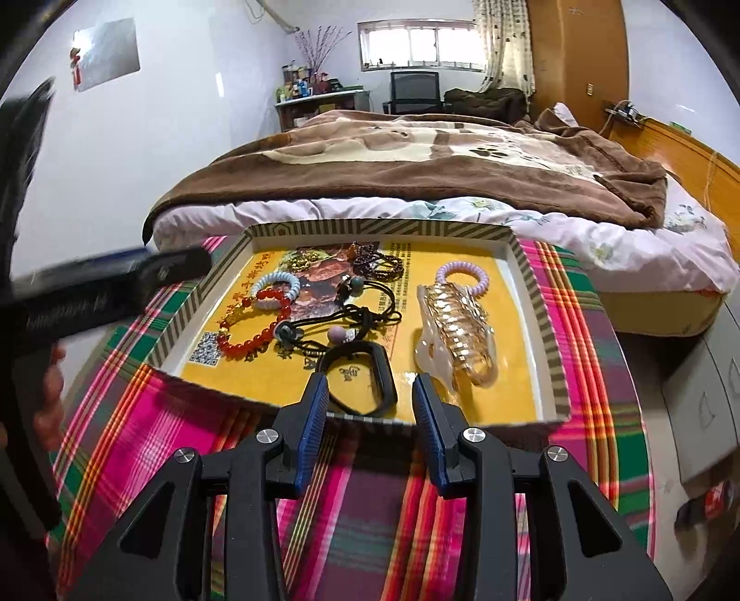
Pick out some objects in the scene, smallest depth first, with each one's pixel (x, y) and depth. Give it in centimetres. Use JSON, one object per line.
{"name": "gold hair claw clip", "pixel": [456, 341], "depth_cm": 16.4}
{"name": "black fitness band", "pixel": [382, 372], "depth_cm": 18.8}
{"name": "striped cardboard tray", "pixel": [172, 351], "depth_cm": 22.4}
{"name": "black cord bracelet", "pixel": [290, 334], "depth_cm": 23.0}
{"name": "red bead bracelet", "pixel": [237, 312], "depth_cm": 25.9}
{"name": "purple coil hair tie", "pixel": [476, 271], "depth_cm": 27.2}
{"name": "light blue hair tie", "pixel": [269, 279], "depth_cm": 29.4}
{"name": "brown blanket", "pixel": [550, 165], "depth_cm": 76.0}
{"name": "black office chair", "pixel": [413, 92], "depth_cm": 191.4}

